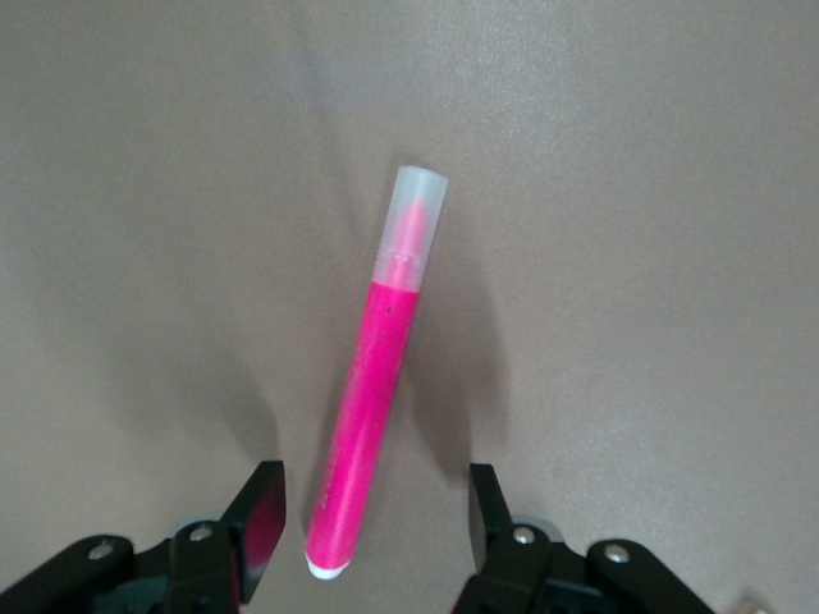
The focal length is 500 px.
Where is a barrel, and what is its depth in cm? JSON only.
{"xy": [367, 409], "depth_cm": 14.6}
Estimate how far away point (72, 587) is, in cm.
9.5
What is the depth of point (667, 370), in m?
0.157
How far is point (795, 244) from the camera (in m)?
0.151
